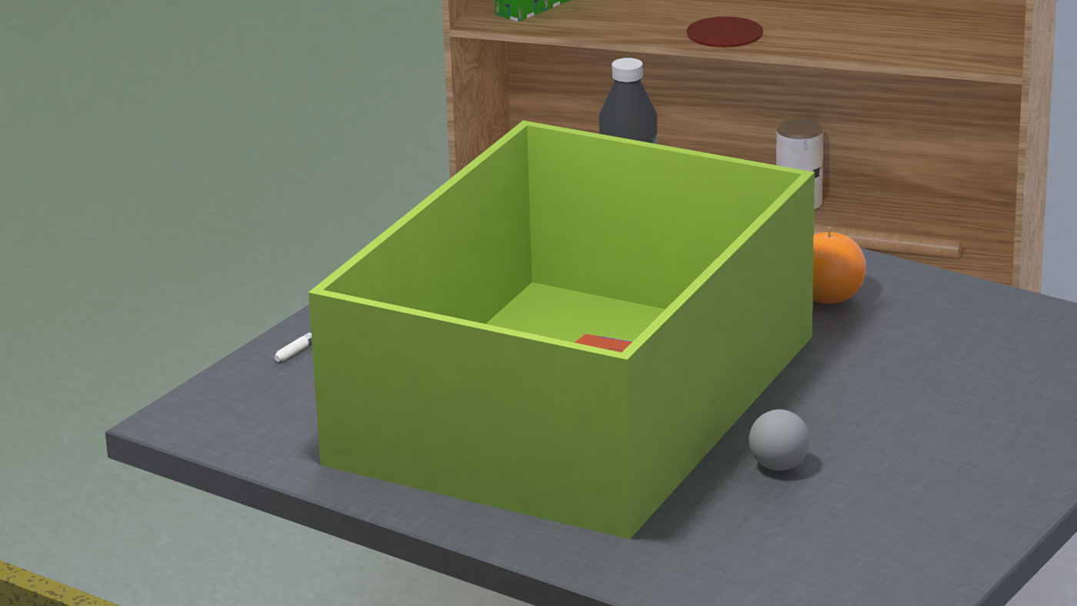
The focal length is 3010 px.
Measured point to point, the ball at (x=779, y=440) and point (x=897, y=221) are 6 ft apart.
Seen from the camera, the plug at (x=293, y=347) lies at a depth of 9 ft.
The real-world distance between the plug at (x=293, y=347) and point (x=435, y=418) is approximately 1 ft.
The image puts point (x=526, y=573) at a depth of 8 ft.
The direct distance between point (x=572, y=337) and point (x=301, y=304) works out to 7 ft.
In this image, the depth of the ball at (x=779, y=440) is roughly 8 ft.
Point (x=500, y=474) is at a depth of 8 ft.
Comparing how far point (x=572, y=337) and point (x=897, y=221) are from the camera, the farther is point (x=897, y=221).
